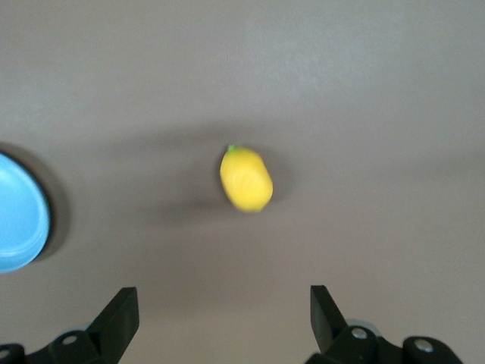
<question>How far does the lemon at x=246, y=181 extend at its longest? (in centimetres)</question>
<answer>Approx. 9.4 centimetres</answer>
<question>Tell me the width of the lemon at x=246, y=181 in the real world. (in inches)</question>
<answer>Approx. 2.4 inches</answer>
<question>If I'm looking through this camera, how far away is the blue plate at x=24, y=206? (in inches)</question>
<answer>Approx. 16.8 inches</answer>
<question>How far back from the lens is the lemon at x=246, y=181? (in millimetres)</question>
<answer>Approx. 365 millimetres</answer>
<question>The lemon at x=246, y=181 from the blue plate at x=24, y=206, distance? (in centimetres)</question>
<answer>Approx. 33.3 centimetres</answer>
